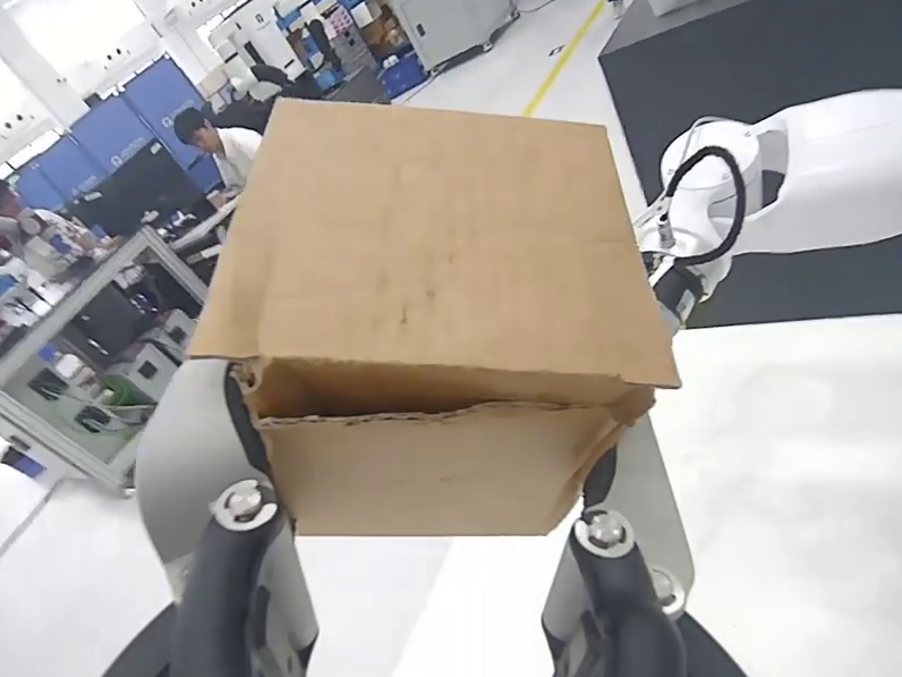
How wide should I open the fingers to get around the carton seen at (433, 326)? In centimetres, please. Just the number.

8.5

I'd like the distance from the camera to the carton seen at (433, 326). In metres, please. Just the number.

0.094

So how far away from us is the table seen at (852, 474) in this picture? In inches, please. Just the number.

20.9

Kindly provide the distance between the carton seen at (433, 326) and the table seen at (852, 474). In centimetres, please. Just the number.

61.8

